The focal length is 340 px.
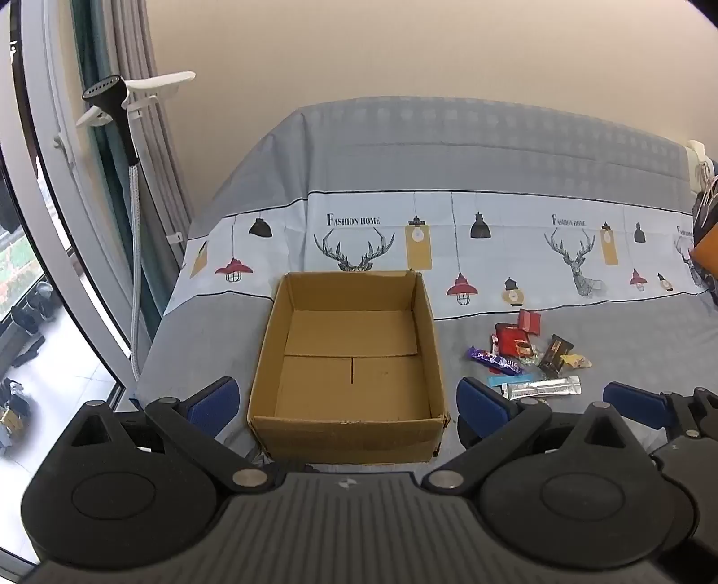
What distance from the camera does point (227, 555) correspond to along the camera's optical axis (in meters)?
0.039

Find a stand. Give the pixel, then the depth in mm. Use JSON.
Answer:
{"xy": [163, 81], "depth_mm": 567}

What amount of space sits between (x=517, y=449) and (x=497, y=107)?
0.947 metres

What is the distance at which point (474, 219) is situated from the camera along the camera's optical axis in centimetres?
79.1

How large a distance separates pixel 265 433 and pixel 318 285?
334mm

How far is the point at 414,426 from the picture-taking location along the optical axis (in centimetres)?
43.7

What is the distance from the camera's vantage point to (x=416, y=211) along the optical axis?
79.3 cm

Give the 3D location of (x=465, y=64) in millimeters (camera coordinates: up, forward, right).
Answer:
(693, 751, 330)

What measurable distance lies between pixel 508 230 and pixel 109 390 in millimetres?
1643

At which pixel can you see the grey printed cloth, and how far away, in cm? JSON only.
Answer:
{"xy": [449, 157], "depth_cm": 77.9}

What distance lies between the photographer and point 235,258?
68.1 centimetres

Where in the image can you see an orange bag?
(707,252)

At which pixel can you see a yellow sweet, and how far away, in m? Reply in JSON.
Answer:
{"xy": [577, 362], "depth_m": 0.579}

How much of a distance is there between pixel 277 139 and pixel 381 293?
50.5 centimetres

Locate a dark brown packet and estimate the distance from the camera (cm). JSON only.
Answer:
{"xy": [554, 355], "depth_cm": 60.2}

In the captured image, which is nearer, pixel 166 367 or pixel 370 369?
pixel 166 367

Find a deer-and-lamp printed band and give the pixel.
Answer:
[494, 243]

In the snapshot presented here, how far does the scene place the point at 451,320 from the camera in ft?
2.444

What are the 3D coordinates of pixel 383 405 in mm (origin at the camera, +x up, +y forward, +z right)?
(-178, 568, 55)

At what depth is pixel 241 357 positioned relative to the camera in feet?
1.706

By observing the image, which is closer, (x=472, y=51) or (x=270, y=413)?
(x=270, y=413)

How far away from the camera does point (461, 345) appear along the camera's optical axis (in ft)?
2.247

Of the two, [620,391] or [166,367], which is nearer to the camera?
[620,391]
